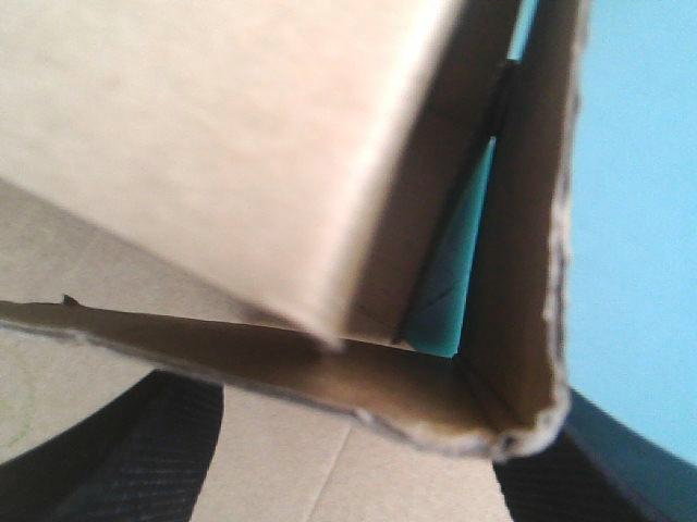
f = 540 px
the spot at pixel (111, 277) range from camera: 26.7 centimetres.
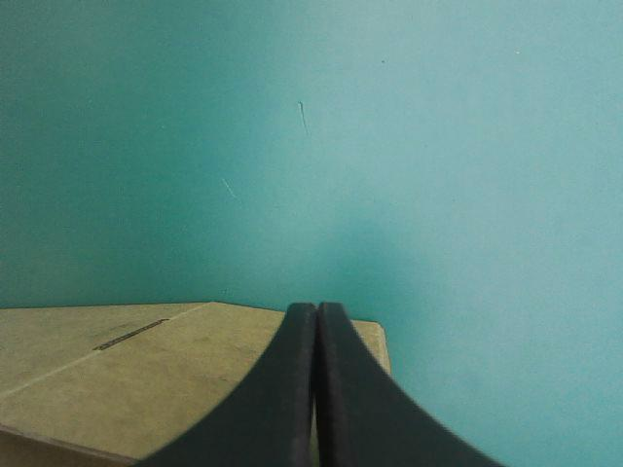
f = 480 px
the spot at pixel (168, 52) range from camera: 31.2 centimetres.
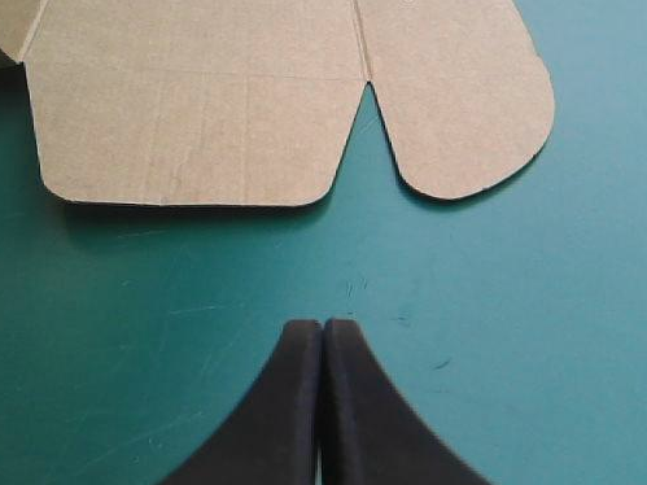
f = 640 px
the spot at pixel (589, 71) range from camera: 22.6 centimetres.
